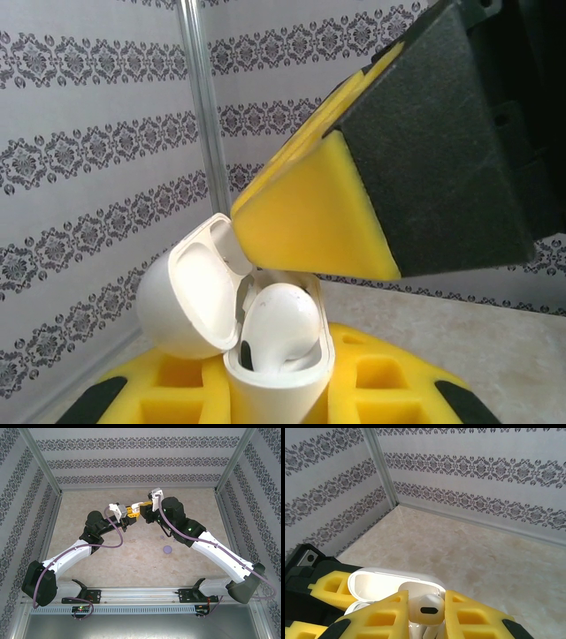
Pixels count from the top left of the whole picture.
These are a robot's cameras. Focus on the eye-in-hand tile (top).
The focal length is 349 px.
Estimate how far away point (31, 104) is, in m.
0.49
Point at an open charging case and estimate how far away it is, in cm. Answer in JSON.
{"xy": [279, 393], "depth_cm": 5.7}
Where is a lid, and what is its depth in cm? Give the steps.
Pixel: (190, 296)
Opposite edges: (167, 252), (238, 341)
Apparent size = √((238 - 167)² + (341 - 252)²) = 114 px
Actual size ≈ 2.1 cm
Distance = focal length × actual size / apparent size = 349 × 2.1 / 114 = 6.4 cm
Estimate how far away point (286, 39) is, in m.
0.67
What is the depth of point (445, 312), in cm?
60.3
